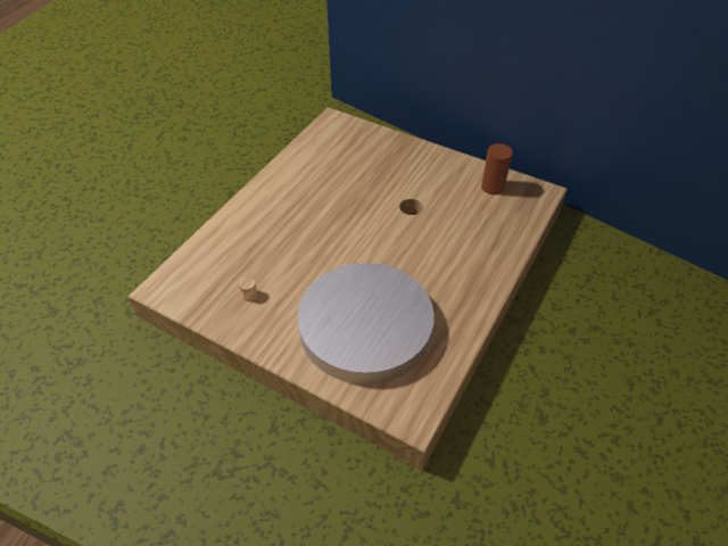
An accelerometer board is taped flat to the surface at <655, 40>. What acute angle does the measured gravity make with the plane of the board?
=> Approximately 0°
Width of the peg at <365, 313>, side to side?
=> Approximately 2 in
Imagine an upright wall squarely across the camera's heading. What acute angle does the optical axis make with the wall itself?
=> Approximately 41°
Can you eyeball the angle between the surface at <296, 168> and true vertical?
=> Approximately 90°
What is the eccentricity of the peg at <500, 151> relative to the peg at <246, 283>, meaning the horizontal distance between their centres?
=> Approximately 5 in
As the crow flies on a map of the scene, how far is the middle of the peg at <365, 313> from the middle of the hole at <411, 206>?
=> Approximately 3 in
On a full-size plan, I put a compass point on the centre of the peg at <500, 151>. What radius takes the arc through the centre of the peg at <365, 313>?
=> Approximately 4 in
